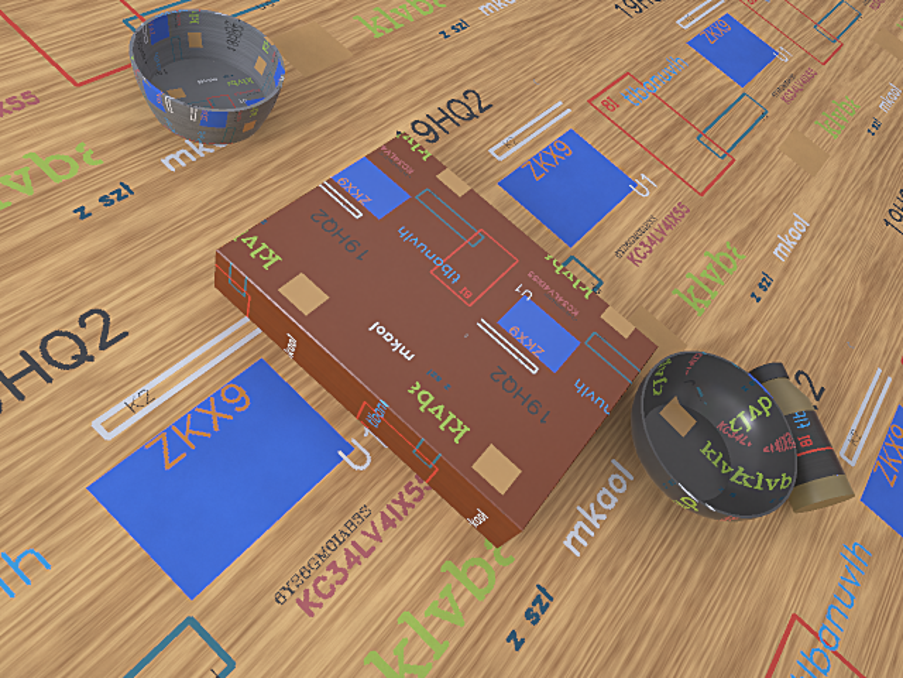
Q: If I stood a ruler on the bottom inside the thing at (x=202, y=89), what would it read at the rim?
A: 4 cm
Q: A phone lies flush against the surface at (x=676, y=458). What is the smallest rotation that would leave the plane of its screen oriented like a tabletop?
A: 0 deg
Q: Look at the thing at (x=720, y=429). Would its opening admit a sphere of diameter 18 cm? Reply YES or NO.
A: NO
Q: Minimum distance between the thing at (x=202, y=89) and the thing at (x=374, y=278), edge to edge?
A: 8 cm
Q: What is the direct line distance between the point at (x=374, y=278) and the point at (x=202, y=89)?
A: 23 cm
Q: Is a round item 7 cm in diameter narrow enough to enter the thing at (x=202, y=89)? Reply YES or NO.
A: YES
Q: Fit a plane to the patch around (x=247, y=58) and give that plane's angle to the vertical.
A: 16 deg
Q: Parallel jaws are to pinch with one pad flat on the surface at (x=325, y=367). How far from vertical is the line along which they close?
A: 90 deg
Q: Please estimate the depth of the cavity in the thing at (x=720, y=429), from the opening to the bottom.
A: 4 cm
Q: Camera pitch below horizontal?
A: 55 deg
